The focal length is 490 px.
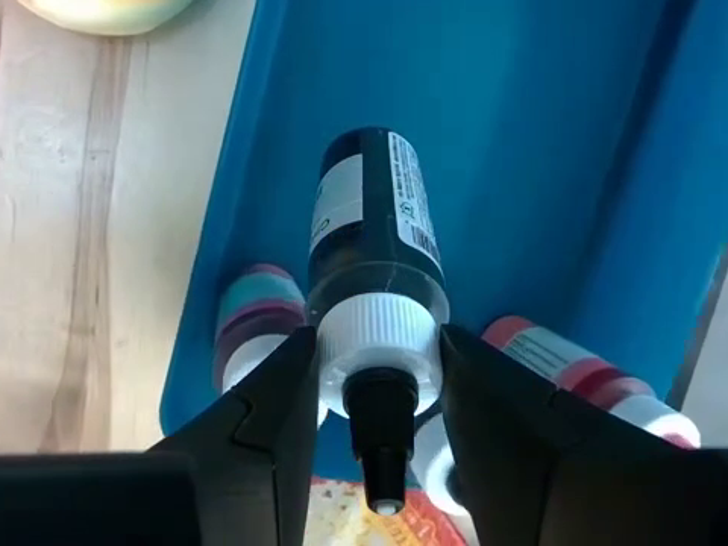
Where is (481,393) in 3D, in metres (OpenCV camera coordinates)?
(0.019, 0.020, 0.083)

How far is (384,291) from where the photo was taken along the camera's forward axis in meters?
0.106

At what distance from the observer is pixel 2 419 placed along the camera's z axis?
0.205m

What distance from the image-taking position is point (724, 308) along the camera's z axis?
4.687 ft

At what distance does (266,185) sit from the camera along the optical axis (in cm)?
20.7

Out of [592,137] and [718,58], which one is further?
[592,137]

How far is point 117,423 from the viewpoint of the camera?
218 mm

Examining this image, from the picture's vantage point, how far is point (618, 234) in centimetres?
23.6

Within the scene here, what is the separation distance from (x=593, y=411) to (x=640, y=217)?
0.610ft

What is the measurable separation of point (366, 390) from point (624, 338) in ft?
0.553

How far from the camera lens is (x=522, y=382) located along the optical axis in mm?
79

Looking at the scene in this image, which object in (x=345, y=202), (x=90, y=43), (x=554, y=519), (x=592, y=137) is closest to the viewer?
(x=554, y=519)

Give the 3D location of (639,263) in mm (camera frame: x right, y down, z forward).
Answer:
(120, -4, 221)

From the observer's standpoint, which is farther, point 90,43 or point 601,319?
point 601,319

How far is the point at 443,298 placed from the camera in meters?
0.116

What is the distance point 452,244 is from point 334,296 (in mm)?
136

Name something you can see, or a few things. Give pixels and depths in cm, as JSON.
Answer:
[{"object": "dark bottle", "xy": [373, 213], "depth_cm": 12.6}]

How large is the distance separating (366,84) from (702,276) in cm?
15.2
